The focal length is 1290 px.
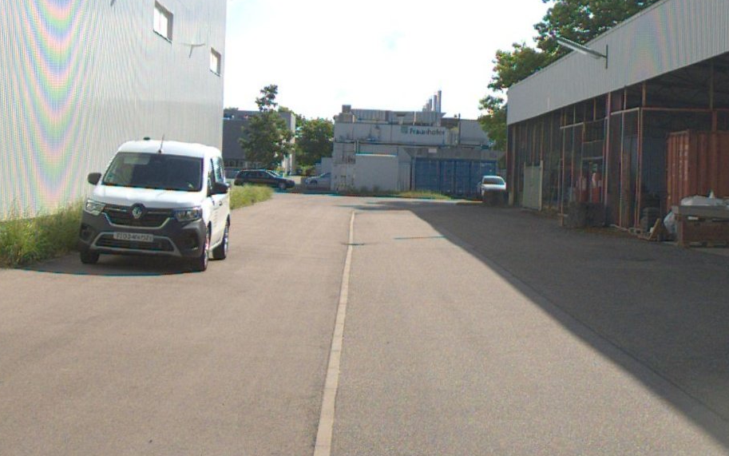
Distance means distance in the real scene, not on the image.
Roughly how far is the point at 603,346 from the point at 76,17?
73.8ft

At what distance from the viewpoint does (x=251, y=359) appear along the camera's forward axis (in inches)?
427

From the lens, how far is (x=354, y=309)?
15005 millimetres

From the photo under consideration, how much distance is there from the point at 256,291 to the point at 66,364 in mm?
6431

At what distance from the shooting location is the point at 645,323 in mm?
13442

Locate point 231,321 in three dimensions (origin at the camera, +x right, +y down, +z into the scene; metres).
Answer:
(-1.35, 0.90, 13.19)

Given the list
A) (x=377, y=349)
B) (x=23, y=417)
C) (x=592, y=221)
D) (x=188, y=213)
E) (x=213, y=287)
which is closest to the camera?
(x=23, y=417)

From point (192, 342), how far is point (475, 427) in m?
4.08

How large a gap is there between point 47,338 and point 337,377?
282 centimetres

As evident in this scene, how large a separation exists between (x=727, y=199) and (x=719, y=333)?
19033 mm

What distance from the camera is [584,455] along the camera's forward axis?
7.25 meters

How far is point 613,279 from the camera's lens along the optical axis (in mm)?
18679

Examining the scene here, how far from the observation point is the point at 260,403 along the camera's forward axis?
8915mm

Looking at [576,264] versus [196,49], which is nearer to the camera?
[576,264]

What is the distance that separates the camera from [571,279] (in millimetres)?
18723

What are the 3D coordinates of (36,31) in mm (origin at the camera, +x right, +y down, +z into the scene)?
(-6946, -3972, 27369)

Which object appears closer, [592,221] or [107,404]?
[107,404]

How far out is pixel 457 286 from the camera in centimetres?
1782

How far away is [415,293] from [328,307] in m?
2.03

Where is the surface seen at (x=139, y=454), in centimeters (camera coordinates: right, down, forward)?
(-123, 118, 713)

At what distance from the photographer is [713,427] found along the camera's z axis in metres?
7.78

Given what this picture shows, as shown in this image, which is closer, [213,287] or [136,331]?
[136,331]

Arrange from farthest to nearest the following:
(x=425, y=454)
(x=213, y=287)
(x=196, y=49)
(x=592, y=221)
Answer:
(x=196, y=49), (x=592, y=221), (x=213, y=287), (x=425, y=454)
